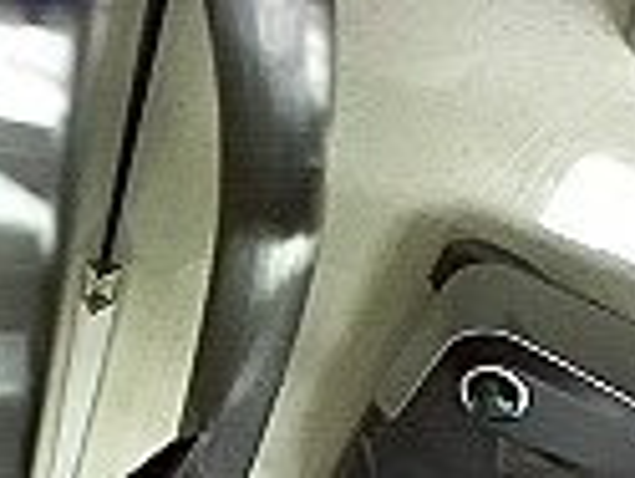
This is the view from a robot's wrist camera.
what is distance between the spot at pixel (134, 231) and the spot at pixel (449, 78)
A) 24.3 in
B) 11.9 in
A

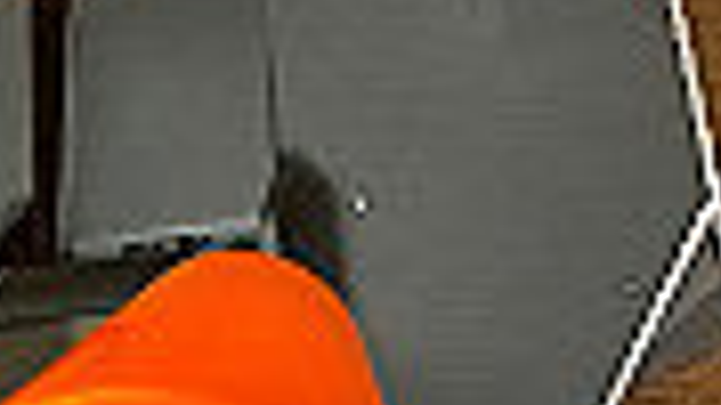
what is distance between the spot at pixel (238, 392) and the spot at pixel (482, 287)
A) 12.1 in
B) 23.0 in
A

